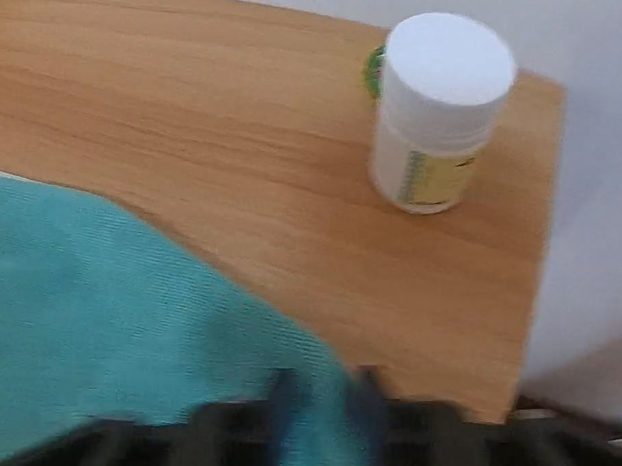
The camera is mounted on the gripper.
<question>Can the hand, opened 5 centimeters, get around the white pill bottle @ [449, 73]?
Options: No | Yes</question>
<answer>Yes</answer>
